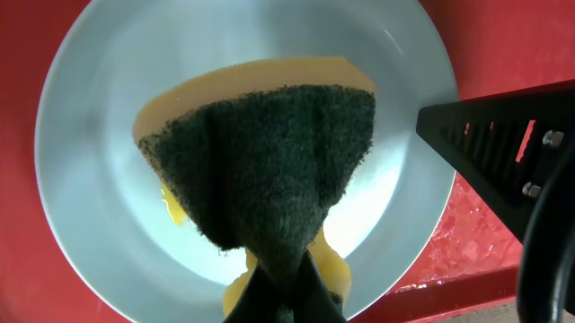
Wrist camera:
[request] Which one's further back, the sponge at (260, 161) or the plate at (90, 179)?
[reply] plate
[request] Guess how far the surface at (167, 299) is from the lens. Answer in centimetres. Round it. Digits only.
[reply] 15
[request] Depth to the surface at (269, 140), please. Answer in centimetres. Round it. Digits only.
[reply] 6
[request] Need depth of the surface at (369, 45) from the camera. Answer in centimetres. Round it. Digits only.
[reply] 15
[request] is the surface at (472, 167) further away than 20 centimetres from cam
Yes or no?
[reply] no
